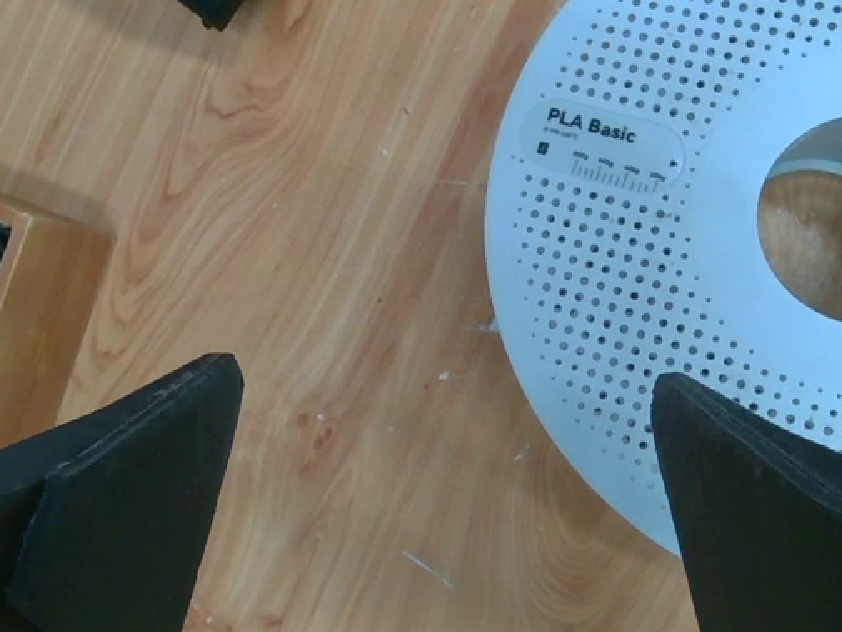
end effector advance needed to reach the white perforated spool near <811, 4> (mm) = 99
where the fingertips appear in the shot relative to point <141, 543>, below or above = above
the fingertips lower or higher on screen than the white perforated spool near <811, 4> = lower
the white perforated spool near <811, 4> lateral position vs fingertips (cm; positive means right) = +9.5
